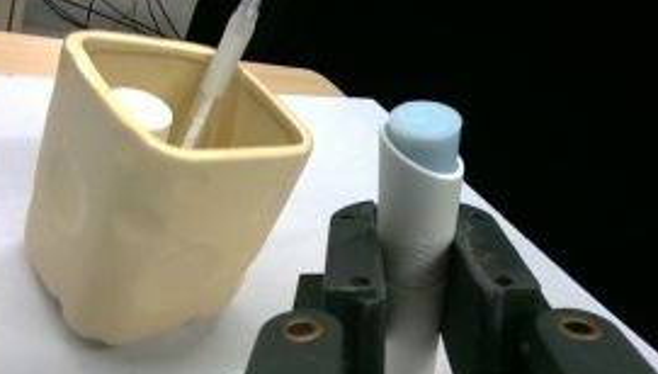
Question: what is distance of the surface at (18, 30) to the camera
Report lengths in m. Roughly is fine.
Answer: The camera is 1.63 m from the surface at (18, 30).

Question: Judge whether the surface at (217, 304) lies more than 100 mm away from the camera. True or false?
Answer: True.

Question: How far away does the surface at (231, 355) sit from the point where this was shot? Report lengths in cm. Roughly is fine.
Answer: I'd estimate 26 cm.

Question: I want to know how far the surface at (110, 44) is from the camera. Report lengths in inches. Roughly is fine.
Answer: About 9 in.

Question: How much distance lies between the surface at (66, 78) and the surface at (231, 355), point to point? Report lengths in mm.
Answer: Around 146 mm.

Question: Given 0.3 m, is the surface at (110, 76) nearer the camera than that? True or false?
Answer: True.

